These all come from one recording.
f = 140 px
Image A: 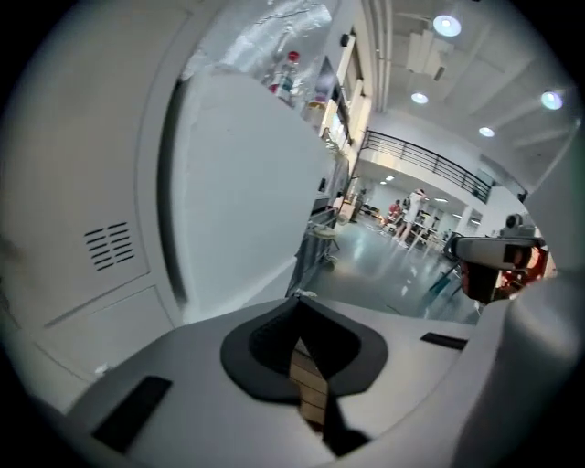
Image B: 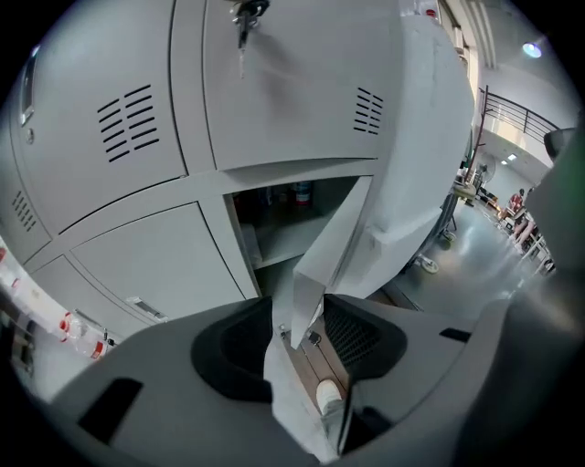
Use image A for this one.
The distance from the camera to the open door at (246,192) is 0.25 m.
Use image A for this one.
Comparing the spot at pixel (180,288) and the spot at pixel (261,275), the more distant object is the spot at pixel (261,275).
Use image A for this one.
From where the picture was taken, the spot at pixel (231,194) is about 0.23 m away.
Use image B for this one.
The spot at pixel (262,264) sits 0.33 m from the camera.
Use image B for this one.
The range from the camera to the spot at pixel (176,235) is 0.15 m.
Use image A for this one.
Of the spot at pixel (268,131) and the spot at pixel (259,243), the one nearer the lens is the spot at pixel (268,131).
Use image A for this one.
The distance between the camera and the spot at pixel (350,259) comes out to 1.93 m.
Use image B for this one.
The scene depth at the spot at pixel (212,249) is 0.19 m.
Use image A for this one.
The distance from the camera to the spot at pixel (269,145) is 0.25 m.
